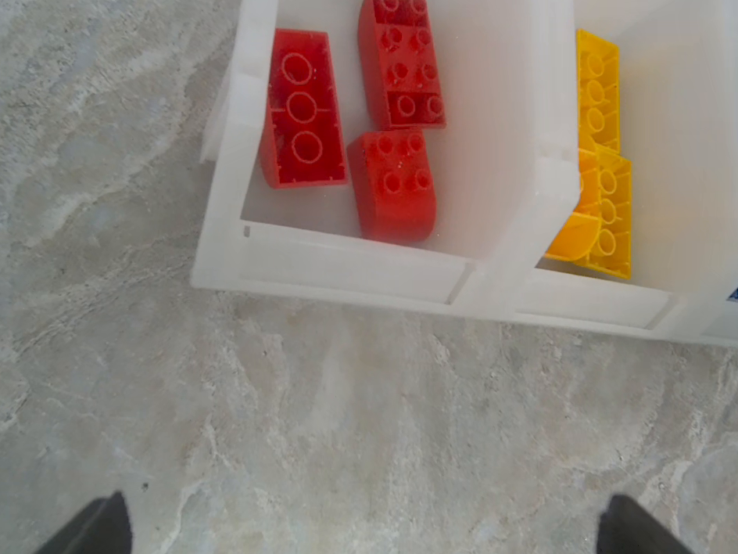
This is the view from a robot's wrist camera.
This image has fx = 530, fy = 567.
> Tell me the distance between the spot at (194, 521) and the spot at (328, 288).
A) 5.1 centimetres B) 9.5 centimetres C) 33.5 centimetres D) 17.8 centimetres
B) 9.5 centimetres
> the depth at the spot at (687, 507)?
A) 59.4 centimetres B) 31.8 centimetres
B) 31.8 centimetres
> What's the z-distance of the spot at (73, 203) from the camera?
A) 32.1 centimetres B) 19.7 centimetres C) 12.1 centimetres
B) 19.7 centimetres
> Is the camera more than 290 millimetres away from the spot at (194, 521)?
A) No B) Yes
A) No
